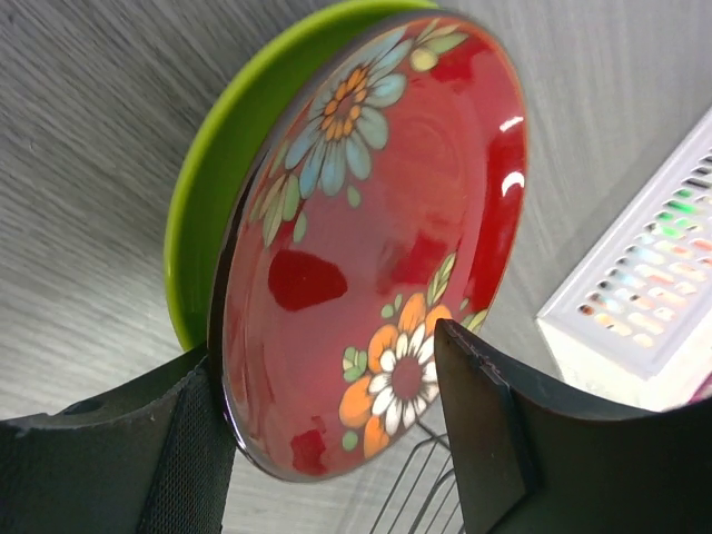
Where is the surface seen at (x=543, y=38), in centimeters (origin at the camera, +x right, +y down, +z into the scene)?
(9.1, -11.2, 21.0)

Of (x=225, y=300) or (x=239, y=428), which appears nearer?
(x=225, y=300)

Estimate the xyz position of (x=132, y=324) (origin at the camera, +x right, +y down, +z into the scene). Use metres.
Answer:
(-0.080, 0.020, 0.155)

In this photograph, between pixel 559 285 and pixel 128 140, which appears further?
pixel 559 285

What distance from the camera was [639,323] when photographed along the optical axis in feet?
0.993

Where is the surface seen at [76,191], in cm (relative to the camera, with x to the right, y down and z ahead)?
(-8.3, -2.3, 12.7)

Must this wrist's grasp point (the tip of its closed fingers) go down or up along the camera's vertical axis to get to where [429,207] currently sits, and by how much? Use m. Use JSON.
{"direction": "up", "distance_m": 0.042}

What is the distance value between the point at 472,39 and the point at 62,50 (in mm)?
112

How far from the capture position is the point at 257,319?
122mm

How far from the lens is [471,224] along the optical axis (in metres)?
0.183

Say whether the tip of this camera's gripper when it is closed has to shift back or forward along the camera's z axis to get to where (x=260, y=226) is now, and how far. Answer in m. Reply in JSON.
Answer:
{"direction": "back", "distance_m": 0.044}

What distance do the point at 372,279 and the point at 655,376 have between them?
0.768 ft

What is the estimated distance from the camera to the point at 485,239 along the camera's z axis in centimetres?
19.1

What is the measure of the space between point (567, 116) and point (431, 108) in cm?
15.0

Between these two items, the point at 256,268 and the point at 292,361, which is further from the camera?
the point at 292,361

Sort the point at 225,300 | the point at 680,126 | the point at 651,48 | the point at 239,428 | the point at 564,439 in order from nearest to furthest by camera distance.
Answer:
the point at 564,439
the point at 225,300
the point at 239,428
the point at 651,48
the point at 680,126

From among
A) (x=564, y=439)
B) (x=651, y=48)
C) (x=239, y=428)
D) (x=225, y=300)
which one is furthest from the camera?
(x=651, y=48)

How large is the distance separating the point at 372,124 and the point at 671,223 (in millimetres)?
309

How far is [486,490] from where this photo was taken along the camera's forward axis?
94 mm

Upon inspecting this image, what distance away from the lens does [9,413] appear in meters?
0.144

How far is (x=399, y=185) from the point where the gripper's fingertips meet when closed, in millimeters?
51

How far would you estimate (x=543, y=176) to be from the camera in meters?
0.263

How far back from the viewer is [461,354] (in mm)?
113

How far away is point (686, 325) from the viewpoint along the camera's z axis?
0.287 m

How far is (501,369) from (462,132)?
3.71 inches

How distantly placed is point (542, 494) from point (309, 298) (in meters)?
0.087

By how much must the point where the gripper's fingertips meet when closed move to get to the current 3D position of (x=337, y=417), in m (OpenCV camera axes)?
(-0.004, 0.035, 0.008)
